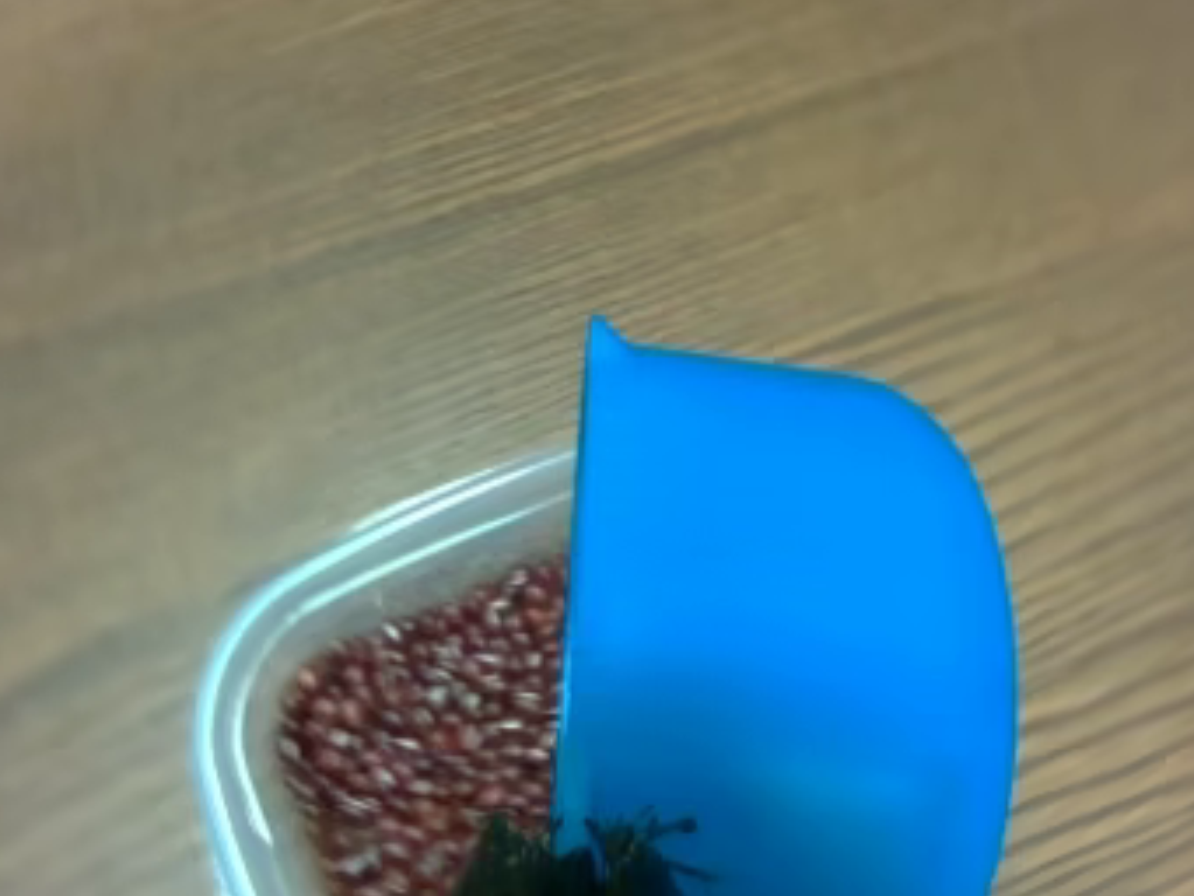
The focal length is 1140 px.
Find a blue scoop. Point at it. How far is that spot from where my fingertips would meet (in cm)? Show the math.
Where the fingertips would meet: pixel (593, 894), depth ≈ 9.5 cm
Blue scoop: pixel (789, 712), depth ≈ 10.4 cm
Forward = object depth - fingertip depth = 10.4 - 9.5 = 0.9 cm
Right of the fingertips ≈ 1.8 cm
Down from the fingertips ≈ -1.3 cm
Total distance = sqrt(forward^2 + right^2 + down^2) = sqrt(0.9^2 + 1.8^2 + (-1.3)^2) = 2.4 cm
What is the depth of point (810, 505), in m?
0.113
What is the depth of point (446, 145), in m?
0.372
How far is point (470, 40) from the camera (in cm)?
38.6
